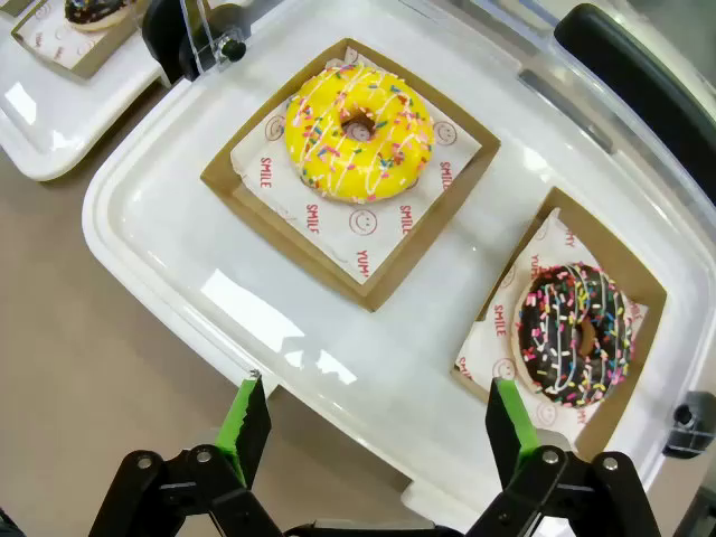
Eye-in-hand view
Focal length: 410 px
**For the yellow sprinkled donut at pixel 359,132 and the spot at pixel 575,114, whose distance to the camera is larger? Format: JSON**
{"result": "spot at pixel 575,114"}

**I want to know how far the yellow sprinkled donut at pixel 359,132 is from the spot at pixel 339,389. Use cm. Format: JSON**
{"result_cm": 15.8}

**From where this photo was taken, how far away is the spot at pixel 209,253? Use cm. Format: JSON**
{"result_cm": 23.8}

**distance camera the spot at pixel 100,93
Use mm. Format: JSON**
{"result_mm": 244}

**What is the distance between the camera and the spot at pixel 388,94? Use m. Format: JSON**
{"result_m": 0.236}

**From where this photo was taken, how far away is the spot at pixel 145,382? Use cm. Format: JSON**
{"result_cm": 23.1}

